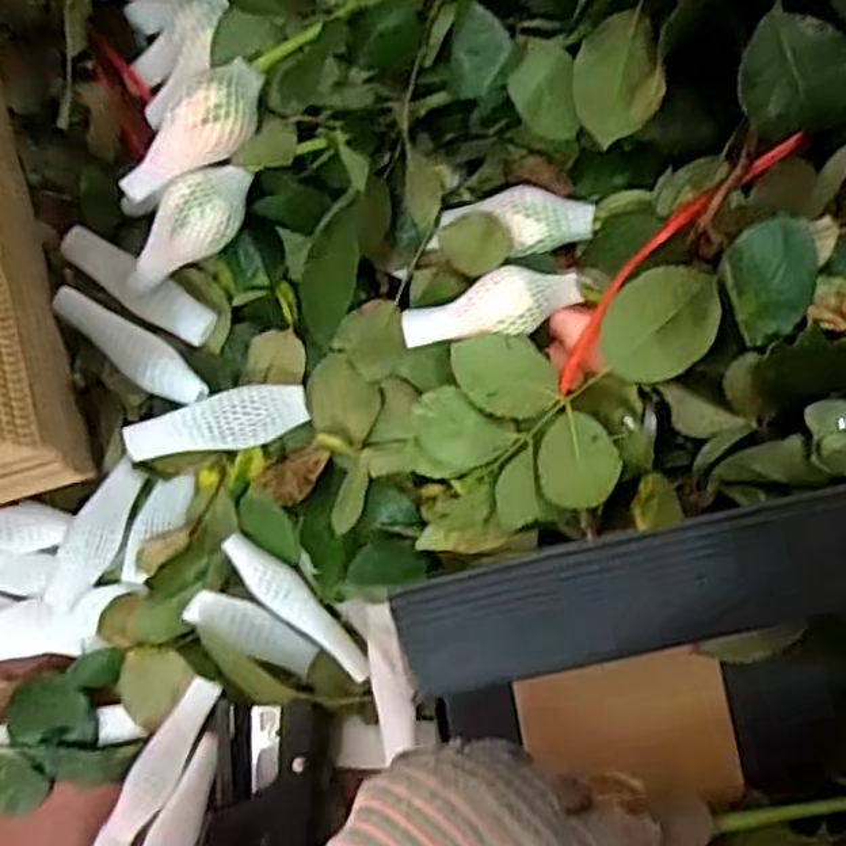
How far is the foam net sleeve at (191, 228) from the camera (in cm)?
38.0
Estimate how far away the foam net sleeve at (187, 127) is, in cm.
36.3
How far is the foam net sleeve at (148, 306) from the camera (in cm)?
41.9
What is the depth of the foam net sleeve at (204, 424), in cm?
40.1
